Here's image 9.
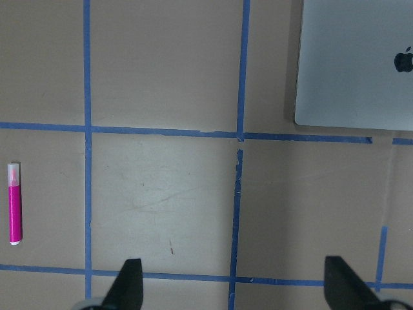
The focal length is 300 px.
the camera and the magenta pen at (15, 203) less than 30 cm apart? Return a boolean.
false
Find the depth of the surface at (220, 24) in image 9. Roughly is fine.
45 cm
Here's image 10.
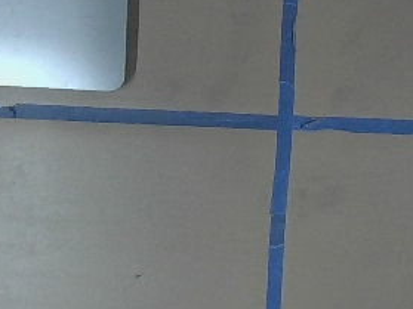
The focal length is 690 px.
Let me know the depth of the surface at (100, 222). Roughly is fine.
47 cm
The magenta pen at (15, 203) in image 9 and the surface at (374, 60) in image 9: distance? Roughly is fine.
60 cm
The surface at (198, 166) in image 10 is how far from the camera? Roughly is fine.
46 cm
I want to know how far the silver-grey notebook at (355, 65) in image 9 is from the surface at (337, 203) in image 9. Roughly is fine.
21 cm
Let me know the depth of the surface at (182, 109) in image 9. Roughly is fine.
47 cm
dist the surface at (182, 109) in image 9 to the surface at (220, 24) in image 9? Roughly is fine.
14 cm
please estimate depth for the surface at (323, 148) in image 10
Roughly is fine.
46 cm
